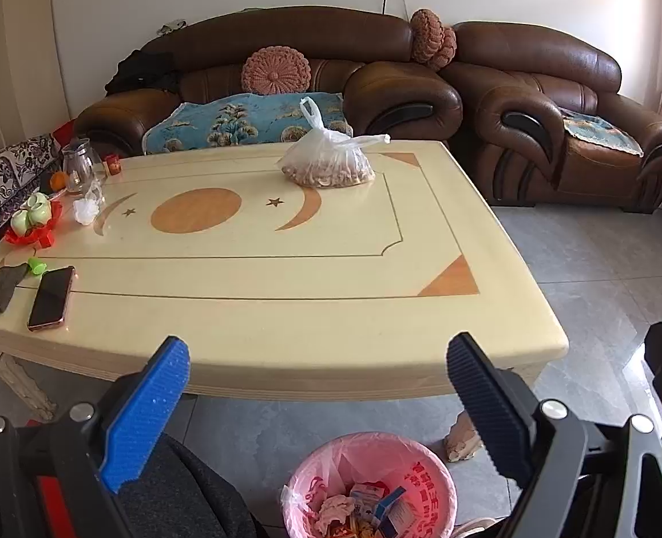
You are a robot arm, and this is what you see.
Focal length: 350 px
From the viewpoint of this shot, is the cream coffee table seen at (264, 277) under 0.4 metres away? Return JSON. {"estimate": false}
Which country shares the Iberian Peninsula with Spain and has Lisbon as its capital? The country is Portugal.
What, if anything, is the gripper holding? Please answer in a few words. Nothing; the gripper is empty.
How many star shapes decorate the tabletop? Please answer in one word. Two
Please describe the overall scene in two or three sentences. The photograph shows a living room with brown leather seating along the far wall and a grey tiled floor. A large cream table with decorative inlays stands in the middle, with various household items resting on it. A pink bin containing rubbish is on the floor in the foreground.
Calculate the distance from the crumpled white scrap seen at (85, 208) to the pink-lined trash bin seen at (371, 503). (Unit: meters) Return JSON. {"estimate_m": 0.889}
Please report how much more distance separates the camera from the crumpled white scrap seen at (85, 208) than from the phone seen at (52, 299). (Unit: meters) Return JSON. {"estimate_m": 0.186}
